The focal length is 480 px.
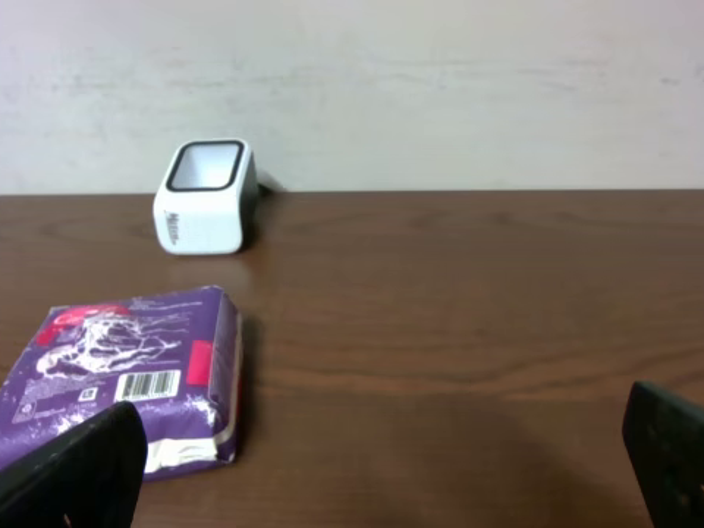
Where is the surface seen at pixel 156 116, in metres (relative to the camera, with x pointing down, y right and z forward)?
(-0.185, -0.244, 0.604)

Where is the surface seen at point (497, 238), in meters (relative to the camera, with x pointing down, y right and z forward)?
(-0.027, 0.154, 0.494)

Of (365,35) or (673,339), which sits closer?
(673,339)

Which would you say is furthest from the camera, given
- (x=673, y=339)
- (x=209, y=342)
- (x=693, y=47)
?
(x=693, y=47)

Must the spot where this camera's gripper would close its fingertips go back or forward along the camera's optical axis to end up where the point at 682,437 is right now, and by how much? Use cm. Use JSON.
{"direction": "back", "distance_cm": 2.0}

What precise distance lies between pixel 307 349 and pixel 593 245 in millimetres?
309

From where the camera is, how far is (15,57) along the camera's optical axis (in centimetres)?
58.7

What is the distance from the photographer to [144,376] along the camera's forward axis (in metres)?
0.270

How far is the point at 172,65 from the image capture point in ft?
1.864

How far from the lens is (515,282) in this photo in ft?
1.397

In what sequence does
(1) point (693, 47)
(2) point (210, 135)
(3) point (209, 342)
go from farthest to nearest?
(2) point (210, 135), (1) point (693, 47), (3) point (209, 342)

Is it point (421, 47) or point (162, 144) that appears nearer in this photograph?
point (421, 47)

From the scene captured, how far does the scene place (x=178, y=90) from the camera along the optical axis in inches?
22.95

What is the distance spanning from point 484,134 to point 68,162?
54.9 cm

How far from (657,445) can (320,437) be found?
0.782ft

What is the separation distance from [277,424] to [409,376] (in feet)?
0.313

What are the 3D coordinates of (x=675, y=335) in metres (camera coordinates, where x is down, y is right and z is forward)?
(0.054, 0.247, 0.350)

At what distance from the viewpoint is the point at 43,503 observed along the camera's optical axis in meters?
0.070

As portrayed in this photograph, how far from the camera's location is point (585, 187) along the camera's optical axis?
584mm

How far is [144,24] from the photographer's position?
0.549 metres

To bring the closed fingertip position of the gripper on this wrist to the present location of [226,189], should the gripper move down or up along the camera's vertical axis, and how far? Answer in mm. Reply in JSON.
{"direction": "up", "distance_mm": 108}

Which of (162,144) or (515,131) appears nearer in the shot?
(515,131)

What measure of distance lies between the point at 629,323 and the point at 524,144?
0.277 m

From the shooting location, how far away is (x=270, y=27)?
53.3cm

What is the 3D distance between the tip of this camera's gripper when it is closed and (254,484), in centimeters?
20.8

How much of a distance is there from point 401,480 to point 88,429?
0.219m

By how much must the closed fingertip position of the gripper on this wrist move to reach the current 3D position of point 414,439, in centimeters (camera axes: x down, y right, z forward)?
(7.3, 3.4, 19.5)
